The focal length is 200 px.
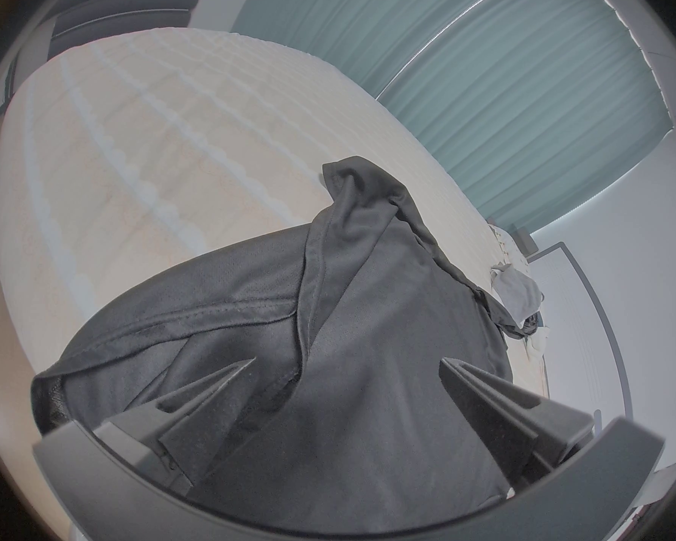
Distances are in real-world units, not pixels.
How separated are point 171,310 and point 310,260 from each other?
0.100 m

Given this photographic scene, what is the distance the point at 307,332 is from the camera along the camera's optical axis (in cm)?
12.9

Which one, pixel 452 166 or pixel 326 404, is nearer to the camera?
pixel 326 404

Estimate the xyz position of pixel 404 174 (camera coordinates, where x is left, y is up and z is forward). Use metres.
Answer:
(-0.158, 0.231, 0.427)

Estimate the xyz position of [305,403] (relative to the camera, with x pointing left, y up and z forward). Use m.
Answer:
(0.022, -0.085, 0.111)

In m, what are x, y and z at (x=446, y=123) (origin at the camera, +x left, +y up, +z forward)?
(-0.769, 1.057, 1.082)

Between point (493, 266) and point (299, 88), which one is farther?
point (493, 266)

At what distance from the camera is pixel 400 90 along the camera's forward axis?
105.0 centimetres

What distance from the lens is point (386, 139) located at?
1.628ft

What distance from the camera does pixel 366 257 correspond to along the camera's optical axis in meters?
0.197

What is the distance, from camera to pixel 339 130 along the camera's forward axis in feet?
1.089

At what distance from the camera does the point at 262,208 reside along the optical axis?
160 mm

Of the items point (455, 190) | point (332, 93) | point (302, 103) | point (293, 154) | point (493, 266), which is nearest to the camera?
point (293, 154)

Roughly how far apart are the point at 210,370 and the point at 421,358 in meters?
0.191

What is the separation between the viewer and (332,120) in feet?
1.112

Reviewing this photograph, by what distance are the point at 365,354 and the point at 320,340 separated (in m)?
0.043

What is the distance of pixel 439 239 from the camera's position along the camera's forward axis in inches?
14.41

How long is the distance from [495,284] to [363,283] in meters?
0.548

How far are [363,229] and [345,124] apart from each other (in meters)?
0.316

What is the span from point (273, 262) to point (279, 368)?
7.1cm

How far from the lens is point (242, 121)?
0.192m

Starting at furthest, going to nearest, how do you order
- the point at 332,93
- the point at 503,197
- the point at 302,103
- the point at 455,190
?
the point at 503,197 > the point at 455,190 > the point at 332,93 > the point at 302,103

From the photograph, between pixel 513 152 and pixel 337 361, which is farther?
pixel 513 152
